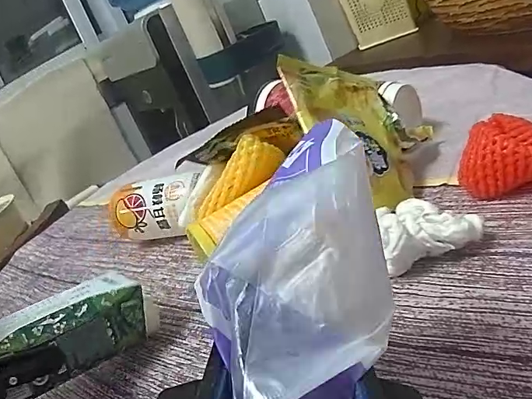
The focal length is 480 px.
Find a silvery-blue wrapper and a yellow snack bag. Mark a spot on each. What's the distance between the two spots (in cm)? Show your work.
Silvery-blue wrapper: at (293, 290), depth ~ 10.4 cm
Yellow snack bag: at (323, 94), depth ~ 33.6 cm
Offset in the image plane ~ 11.2 cm
Depth offset = 33.6 - 10.4 = 23.2 cm
Straight-line distance = sqrt(offset in the image plane**2 + depth offset**2) = sqrt(11.2**2 + 23.2**2) = 25.8 cm
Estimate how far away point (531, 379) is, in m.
0.189
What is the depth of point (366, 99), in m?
0.368
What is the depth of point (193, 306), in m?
0.354
